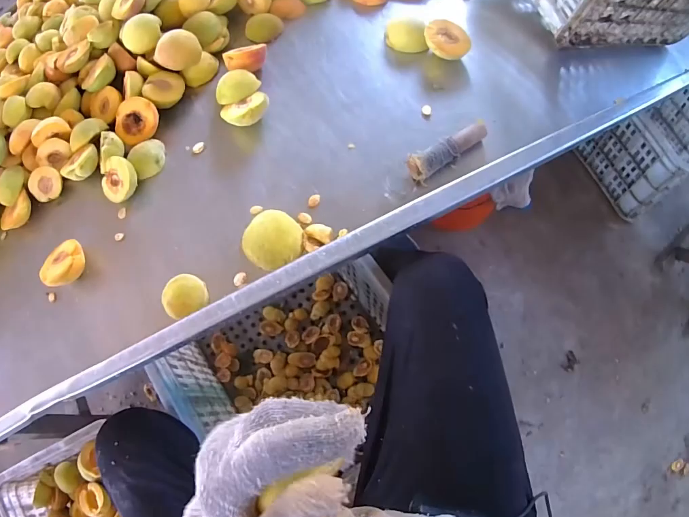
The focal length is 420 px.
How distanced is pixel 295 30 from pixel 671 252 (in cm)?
100.8

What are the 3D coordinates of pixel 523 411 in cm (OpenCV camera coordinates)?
(37.4, 29.6, 75.2)

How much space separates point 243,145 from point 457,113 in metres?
0.278

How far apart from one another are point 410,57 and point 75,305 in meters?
0.566

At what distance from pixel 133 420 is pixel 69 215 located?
1.011ft

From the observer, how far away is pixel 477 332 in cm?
37.3

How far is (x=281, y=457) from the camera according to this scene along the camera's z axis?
0.173m

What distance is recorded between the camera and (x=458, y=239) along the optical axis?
0.884 meters

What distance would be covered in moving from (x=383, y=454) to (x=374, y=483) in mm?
38

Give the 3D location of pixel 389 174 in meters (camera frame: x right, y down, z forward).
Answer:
(0.054, -0.098, 0.479)

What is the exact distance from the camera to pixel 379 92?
51.8cm

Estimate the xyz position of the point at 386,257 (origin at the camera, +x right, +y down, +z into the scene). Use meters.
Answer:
(0.058, -0.002, 0.576)

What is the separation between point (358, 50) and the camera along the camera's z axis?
21.66 inches

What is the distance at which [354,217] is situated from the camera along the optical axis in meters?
0.465

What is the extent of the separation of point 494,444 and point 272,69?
540mm

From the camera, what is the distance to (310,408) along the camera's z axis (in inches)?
8.37

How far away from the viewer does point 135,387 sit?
2.654 feet

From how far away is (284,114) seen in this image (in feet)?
1.693
